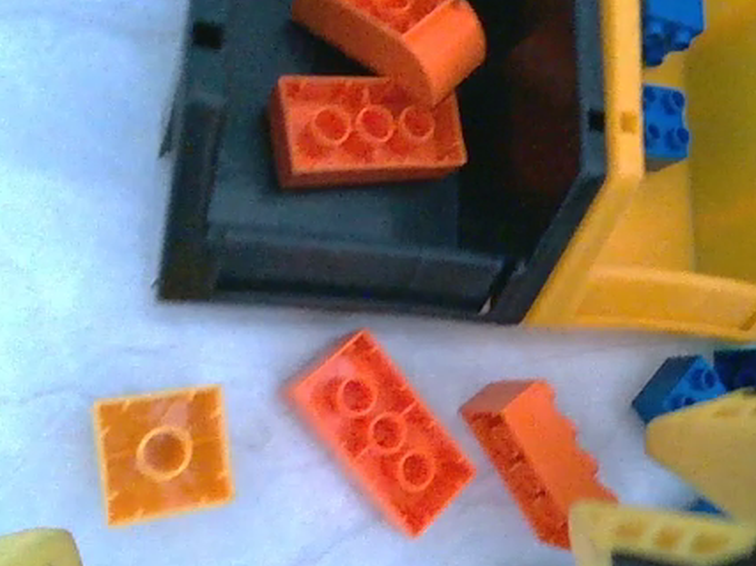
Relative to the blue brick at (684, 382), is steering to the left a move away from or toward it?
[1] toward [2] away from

[2] away from

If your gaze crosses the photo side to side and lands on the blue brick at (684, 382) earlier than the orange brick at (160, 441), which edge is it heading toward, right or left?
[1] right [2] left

[2] left

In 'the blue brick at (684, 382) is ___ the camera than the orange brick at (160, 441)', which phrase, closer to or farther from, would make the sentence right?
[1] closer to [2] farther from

[2] farther from

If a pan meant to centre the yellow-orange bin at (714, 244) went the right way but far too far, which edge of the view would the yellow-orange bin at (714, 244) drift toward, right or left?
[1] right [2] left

[2] left

